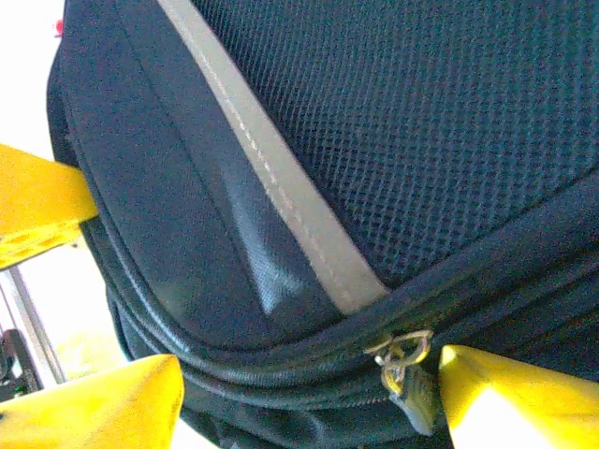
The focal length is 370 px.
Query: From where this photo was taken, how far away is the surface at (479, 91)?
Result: 3.0 in
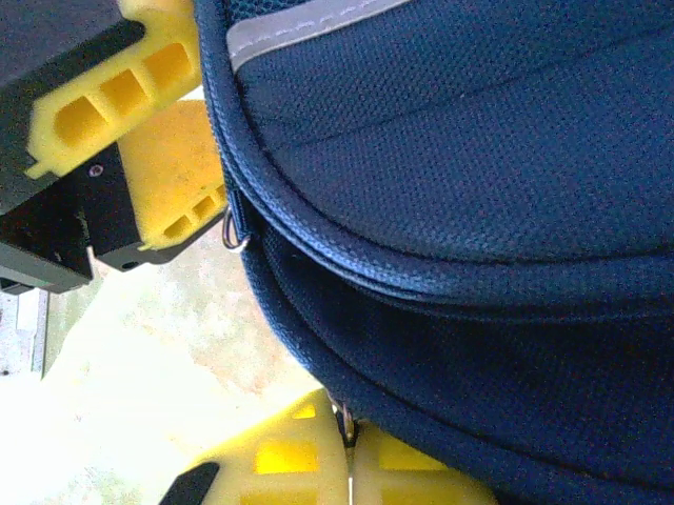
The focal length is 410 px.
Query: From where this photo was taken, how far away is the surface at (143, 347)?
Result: 10.5 in
